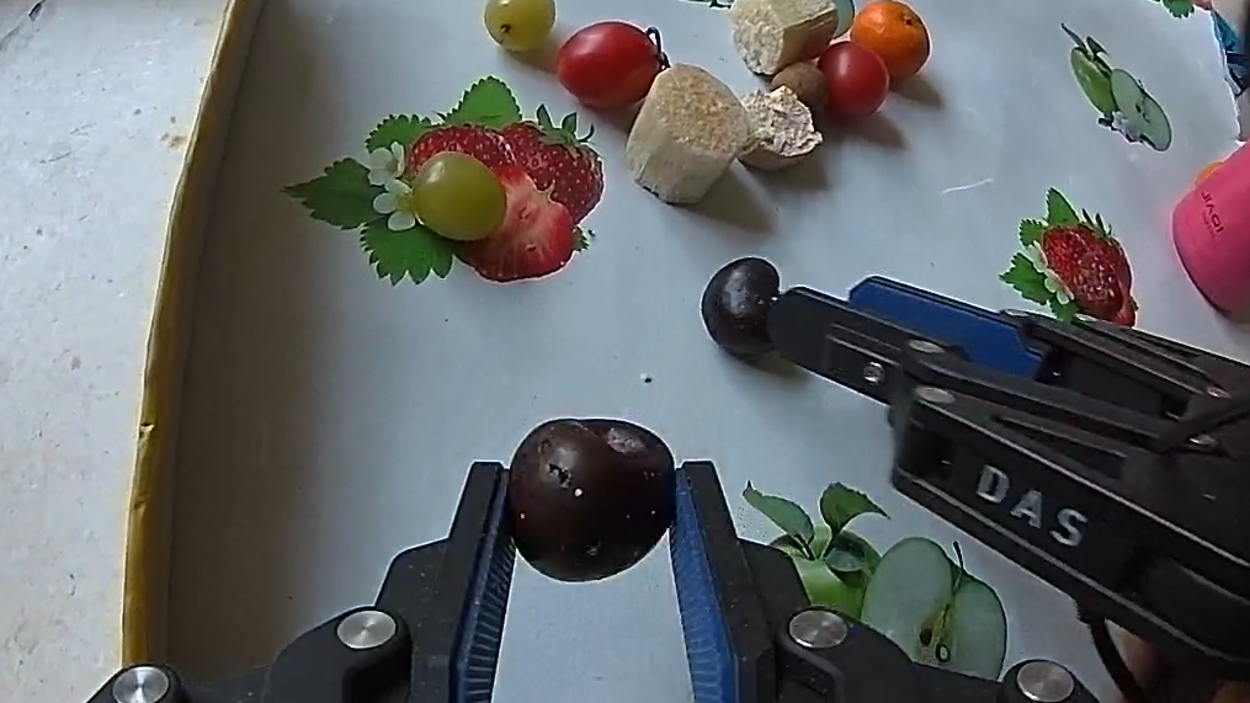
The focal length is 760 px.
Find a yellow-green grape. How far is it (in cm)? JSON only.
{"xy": [458, 196], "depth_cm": 20.3}
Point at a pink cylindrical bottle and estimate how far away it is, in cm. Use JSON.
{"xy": [1232, 223], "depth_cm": 27.9}
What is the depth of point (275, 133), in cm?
21.5
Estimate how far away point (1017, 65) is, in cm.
34.3
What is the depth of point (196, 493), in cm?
16.3
